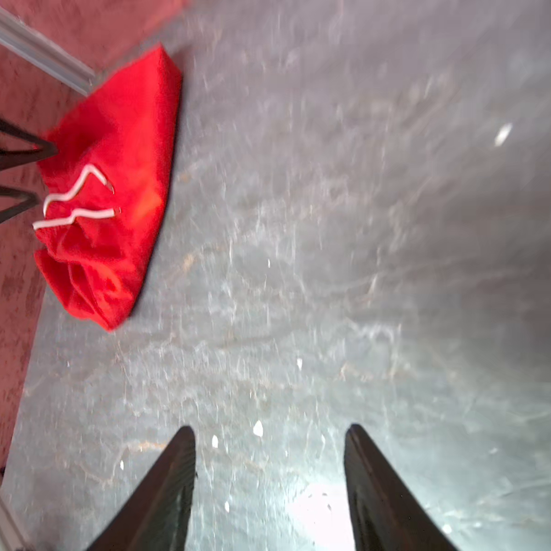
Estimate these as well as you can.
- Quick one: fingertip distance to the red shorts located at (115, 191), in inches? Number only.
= 15.9
